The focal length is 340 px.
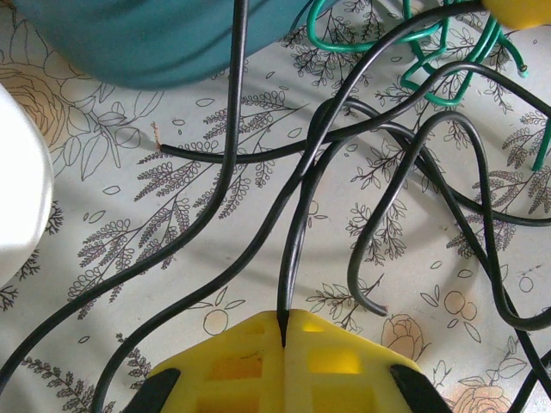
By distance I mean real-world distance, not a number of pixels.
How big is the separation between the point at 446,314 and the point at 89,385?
0.400 ft

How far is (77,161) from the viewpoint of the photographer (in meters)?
0.117

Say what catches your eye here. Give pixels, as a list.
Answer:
- black cable (297, 224)

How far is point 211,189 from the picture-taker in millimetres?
121

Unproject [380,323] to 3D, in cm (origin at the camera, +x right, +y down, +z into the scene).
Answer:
(3.6, 4.1, 11.8)

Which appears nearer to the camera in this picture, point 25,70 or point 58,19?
point 58,19

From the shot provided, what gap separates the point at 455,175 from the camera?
0.451ft

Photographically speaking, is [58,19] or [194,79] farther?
[194,79]

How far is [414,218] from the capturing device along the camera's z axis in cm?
13.0

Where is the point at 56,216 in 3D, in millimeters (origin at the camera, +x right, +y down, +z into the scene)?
(-75, 3, 112)

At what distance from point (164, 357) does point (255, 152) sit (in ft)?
0.252

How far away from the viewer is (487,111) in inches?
5.83

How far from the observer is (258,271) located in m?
0.117

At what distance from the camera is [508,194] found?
139 millimetres

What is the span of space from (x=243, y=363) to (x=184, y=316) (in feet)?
0.141

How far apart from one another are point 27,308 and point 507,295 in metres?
0.167

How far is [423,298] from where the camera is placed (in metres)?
0.122

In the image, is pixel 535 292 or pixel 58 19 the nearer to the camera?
pixel 58 19
